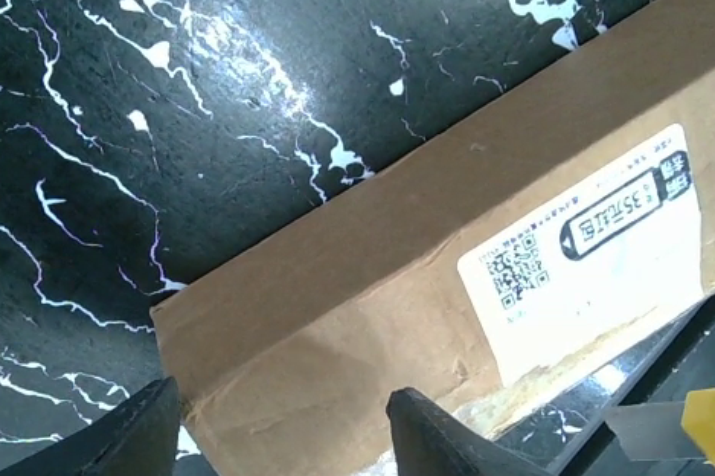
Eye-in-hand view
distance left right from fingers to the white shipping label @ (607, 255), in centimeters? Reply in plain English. The lateral shift required before the jaws line up with the white shipping label @ (607, 255) is 9.2 centimeters right.
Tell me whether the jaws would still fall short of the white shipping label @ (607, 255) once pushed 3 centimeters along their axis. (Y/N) Y.
